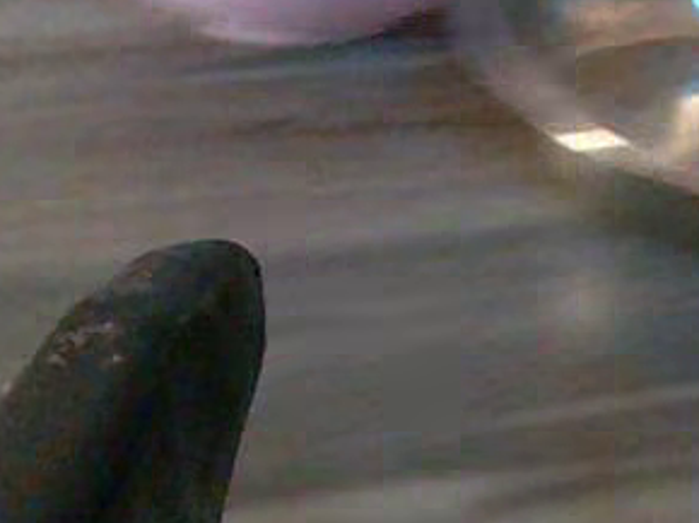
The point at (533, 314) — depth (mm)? 191 mm.
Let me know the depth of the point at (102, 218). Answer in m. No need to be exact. 0.22 m.
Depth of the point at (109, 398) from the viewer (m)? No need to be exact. 0.07 m.
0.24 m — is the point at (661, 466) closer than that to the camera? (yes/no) Yes.
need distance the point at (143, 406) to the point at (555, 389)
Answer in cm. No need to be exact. 12 cm.
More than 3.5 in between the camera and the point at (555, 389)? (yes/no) Yes.
